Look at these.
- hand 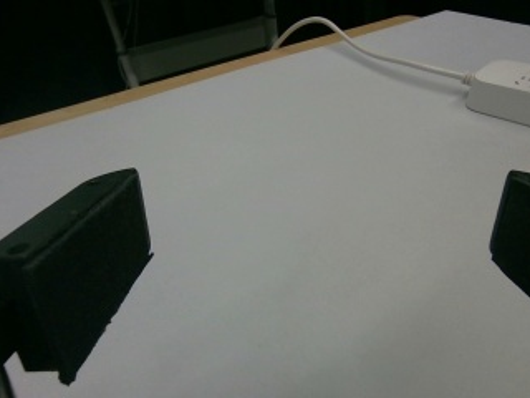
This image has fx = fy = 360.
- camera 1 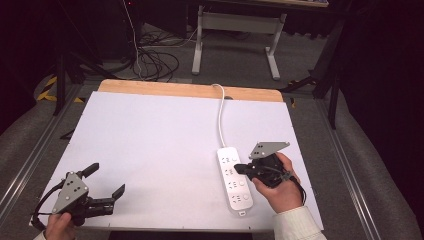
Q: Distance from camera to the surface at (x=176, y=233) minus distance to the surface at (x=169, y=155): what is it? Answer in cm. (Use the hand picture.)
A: -9.4 centimeters
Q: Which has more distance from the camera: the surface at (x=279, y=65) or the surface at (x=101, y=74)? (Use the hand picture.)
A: The surface at (x=101, y=74)
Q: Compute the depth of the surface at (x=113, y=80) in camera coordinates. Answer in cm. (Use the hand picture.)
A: 182.1 centimeters
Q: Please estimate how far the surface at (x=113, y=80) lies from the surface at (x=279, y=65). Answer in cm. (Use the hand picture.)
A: 154.3 centimeters
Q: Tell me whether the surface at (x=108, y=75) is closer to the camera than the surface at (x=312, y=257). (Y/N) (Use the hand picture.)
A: N
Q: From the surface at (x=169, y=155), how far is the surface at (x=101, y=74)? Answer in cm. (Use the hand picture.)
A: 169.4 centimeters
